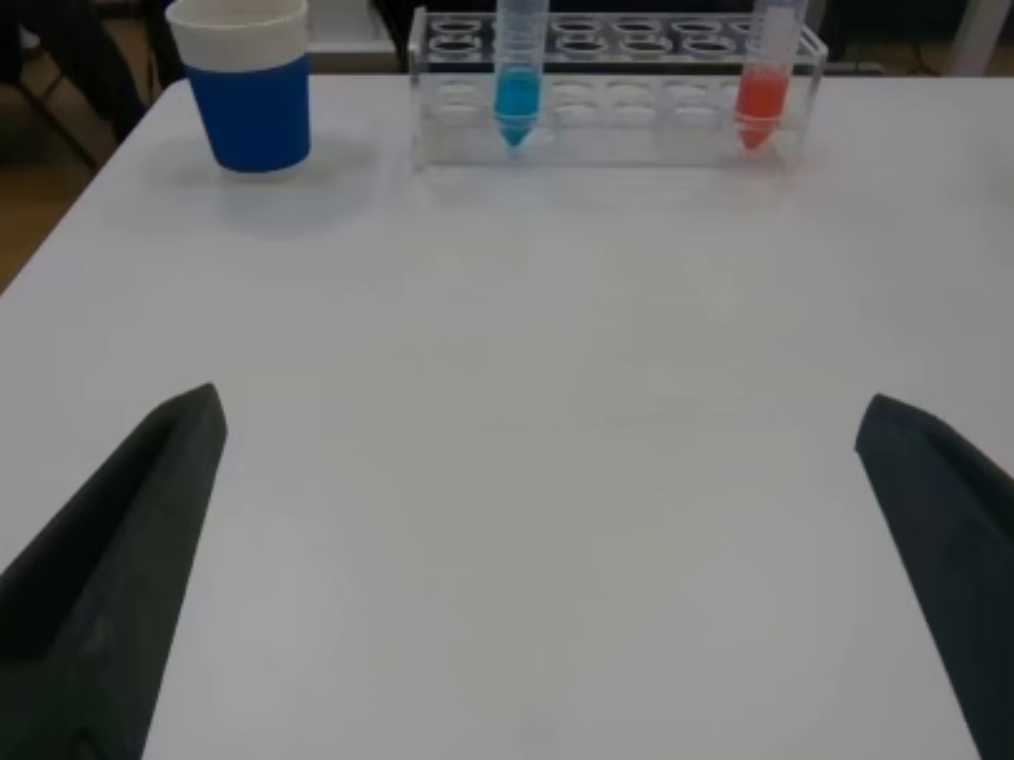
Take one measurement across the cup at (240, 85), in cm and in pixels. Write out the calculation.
Physical span ≈ 6.3 cm
Opposite edges: (191, 87), (306, 84)
Span in pixels = √((306 - 191)² + (87 - 84)²) = 115 px
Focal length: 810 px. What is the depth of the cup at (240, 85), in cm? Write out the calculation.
Depth = focal length × physical span / span in pixels = 810 × 6.3 / 115 = 44.4 cm
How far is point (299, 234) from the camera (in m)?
0.44
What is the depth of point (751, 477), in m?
0.31
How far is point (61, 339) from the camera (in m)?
0.37
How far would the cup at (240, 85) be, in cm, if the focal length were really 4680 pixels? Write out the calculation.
Depth = focal length × physical span / span in pixels = 4680 × 6.3 / 115 = 256.4 cm
